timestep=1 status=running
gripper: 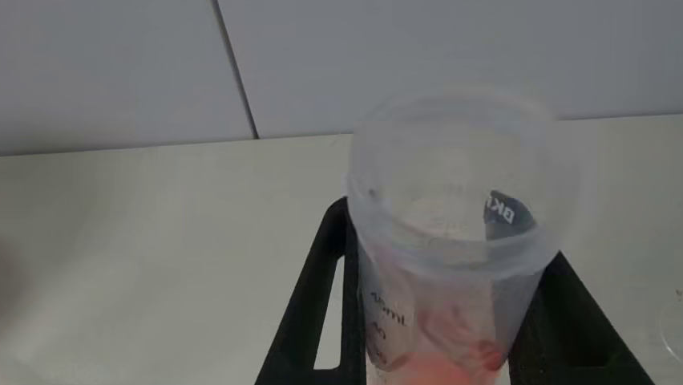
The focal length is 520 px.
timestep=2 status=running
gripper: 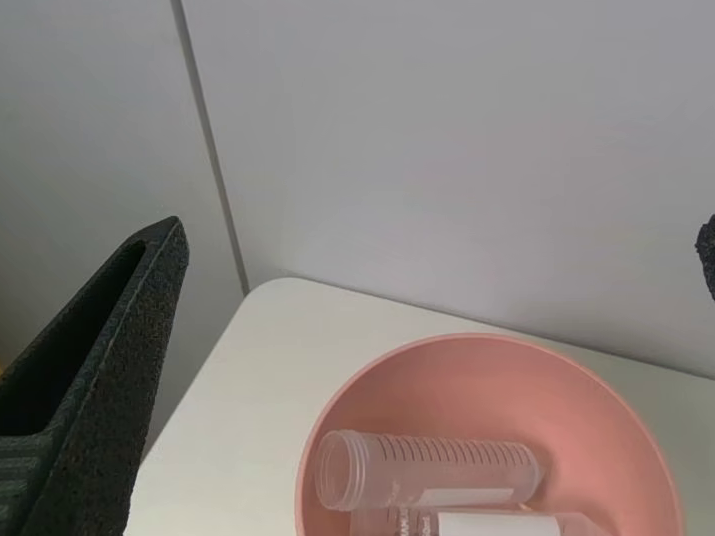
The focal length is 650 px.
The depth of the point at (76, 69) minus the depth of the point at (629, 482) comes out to 8.4 cm.
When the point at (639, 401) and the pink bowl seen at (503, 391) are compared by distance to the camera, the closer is the pink bowl seen at (503, 391).
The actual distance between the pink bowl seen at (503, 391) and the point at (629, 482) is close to 6.9 cm.
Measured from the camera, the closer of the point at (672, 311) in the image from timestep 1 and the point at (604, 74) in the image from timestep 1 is the point at (672, 311) in the image from timestep 1.
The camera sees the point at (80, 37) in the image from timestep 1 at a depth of 32.5 cm.
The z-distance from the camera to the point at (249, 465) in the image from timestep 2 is 36.1 cm.
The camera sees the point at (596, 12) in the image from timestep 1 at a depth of 30.3 cm.
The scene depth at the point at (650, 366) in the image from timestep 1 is 23.7 cm.
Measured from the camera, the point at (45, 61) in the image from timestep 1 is 33.8 cm away.
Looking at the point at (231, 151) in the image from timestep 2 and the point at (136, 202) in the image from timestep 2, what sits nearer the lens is the point at (231, 151) in the image from timestep 2.
